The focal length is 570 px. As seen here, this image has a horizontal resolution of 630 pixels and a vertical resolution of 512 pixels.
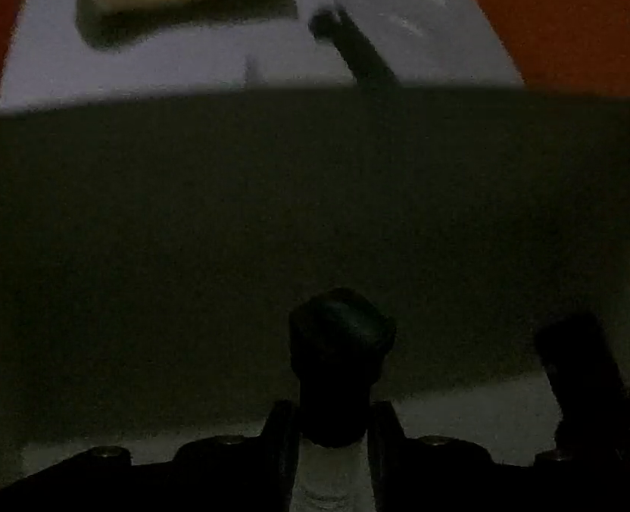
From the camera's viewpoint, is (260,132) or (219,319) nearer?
(260,132)

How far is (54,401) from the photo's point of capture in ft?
0.813

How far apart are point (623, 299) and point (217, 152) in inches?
8.82

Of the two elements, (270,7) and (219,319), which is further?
(270,7)

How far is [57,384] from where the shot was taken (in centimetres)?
25.2

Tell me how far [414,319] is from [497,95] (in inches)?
4.99

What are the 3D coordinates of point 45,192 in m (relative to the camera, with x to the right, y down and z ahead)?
(-0.110, -0.026, 0.212)

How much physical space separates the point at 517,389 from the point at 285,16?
11.18 inches

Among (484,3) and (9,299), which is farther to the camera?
(484,3)

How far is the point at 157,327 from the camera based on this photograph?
27.1 centimetres

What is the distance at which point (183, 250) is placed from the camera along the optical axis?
0.264 metres

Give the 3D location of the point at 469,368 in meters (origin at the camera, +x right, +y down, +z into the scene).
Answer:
(0.081, 0.058, 0.285)

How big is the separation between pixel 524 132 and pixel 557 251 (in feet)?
0.369

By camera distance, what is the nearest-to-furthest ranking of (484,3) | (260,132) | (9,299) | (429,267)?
1. (260,132)
2. (9,299)
3. (429,267)
4. (484,3)

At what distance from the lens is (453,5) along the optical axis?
1.334 feet

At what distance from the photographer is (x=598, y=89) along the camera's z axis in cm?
43.4

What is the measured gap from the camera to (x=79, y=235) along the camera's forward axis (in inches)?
9.39

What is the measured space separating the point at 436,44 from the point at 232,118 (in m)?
0.233

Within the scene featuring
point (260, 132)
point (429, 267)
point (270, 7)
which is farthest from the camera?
point (270, 7)

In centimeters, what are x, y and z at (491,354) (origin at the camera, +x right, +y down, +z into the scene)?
(9.4, 5.2, 29.0)

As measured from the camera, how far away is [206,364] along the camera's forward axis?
267 millimetres

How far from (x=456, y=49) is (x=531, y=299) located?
0.188 metres

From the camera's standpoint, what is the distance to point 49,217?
0.224m
